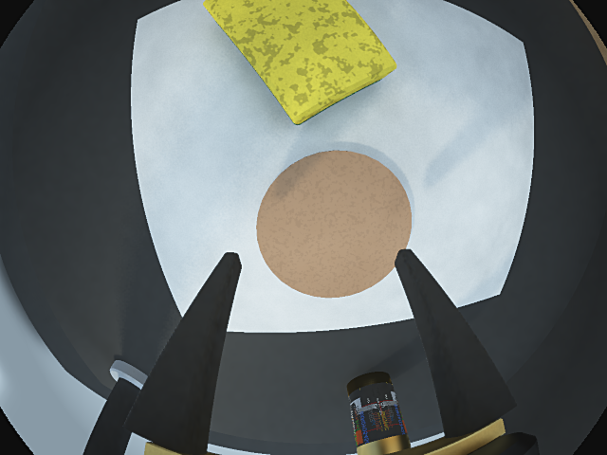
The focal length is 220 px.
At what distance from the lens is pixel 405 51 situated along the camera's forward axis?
0.292 feet

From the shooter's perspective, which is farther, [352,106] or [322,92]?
[352,106]

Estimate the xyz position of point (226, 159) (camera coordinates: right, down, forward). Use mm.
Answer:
(-43, -38, 113)

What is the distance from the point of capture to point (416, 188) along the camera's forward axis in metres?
0.120

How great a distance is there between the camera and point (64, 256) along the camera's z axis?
13.7 cm

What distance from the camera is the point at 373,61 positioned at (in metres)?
0.073

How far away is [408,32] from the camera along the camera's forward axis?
3.29 inches

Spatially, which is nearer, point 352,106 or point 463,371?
point 463,371

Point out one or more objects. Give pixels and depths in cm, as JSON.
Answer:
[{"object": "bottle", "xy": [377, 415], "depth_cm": 14.1}, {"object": "sponge", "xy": [304, 49], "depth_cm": 7.2}, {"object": "coaster", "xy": [333, 224], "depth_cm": 12.3}]

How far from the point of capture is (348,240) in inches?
5.00

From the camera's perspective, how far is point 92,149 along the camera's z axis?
0.103 meters

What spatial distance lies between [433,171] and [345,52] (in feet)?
0.282

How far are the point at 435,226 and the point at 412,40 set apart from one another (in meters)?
0.122

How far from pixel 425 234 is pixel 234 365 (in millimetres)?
206

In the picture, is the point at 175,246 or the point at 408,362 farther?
the point at 408,362

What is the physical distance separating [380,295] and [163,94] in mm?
198

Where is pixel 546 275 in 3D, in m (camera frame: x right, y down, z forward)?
(0.331, 0.065, 0.159)

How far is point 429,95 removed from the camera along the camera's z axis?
0.099m
